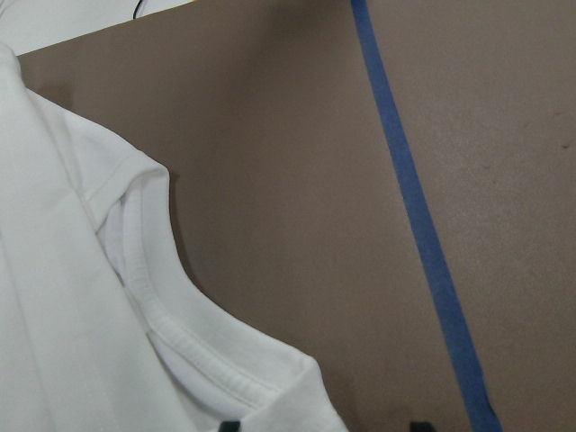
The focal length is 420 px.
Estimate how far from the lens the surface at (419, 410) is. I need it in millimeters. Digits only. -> 157
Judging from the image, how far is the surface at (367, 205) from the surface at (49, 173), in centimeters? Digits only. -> 20.3
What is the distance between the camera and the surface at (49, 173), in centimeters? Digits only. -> 26.7
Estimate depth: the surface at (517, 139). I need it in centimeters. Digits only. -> 20.6
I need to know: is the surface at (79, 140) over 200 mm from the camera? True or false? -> true
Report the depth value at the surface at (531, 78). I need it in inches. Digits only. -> 8.8
